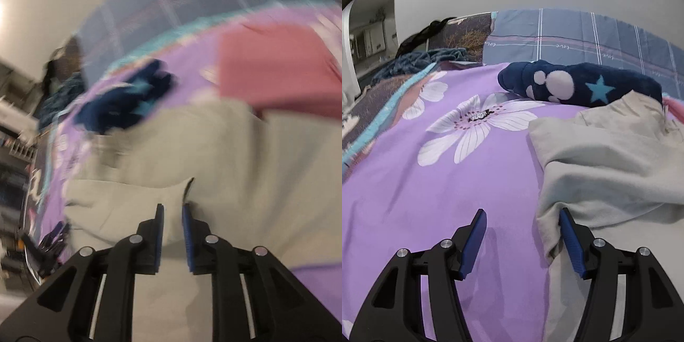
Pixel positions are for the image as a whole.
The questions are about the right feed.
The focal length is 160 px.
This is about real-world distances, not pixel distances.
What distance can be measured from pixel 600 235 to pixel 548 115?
190 mm

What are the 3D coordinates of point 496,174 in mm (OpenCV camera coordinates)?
(-17, 3, 164)

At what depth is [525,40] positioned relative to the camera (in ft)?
1.989

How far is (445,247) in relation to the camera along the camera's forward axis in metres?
0.072

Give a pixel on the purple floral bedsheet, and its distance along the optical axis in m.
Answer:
(441,189), 0.167 m

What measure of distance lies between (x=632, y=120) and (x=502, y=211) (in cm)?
21.2

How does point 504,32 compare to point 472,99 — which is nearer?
point 472,99

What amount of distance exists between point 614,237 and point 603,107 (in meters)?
0.203

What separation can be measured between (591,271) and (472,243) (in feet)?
0.216

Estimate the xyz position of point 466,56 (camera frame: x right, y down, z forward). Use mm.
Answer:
(-277, -646, 720)

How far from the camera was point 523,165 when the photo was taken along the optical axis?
0.547 feet

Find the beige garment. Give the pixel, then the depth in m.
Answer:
(626, 157), 0.123 m

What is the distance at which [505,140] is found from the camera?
7.88 inches

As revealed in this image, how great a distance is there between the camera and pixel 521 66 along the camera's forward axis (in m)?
0.302

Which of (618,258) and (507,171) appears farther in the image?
(507,171)

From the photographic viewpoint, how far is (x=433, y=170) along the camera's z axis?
19.7cm

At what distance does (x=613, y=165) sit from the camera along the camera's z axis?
128 millimetres

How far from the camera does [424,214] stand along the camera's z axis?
0.489ft

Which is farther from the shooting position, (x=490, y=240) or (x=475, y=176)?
(x=475, y=176)
